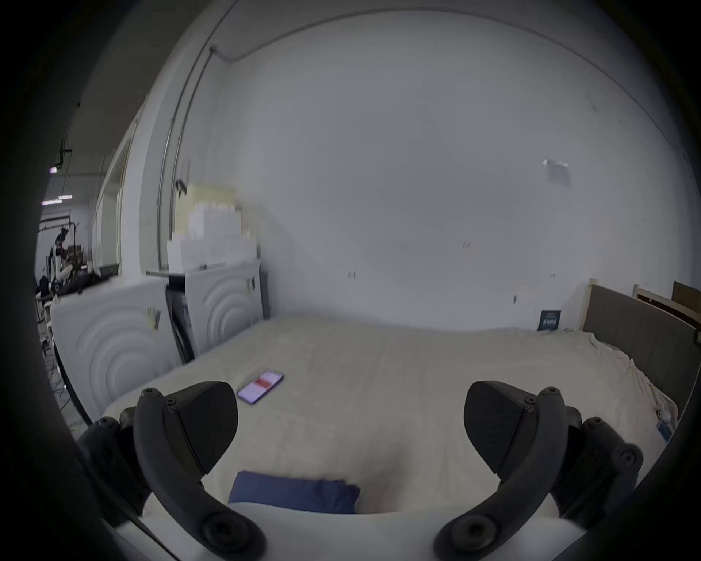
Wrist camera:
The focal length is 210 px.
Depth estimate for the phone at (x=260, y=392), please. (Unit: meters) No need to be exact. It's 0.55 meters away.
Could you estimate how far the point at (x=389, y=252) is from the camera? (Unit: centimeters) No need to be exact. The depth is 113 centimeters.
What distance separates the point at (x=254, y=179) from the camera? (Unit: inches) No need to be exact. I'd estimate 51 inches.
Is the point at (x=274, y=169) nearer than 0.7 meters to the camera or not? No
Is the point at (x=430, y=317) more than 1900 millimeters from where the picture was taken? No
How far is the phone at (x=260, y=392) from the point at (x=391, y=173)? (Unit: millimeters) That's roughly 1185 millimeters.
